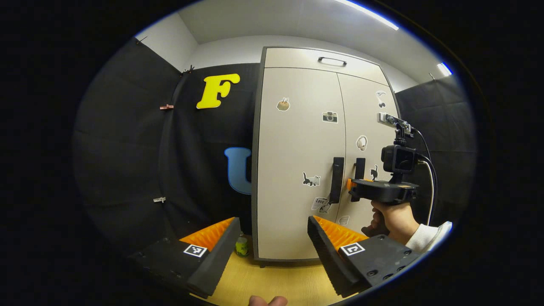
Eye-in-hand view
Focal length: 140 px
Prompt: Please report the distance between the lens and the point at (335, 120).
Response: about 14.1 in

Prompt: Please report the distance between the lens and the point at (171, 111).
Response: about 27.9 in

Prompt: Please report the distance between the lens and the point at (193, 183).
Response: about 30.3 in

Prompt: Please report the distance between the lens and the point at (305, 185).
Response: about 14.5 in

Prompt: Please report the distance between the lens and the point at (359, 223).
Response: about 13.8 in

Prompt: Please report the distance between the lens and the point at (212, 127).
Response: about 30.2 in

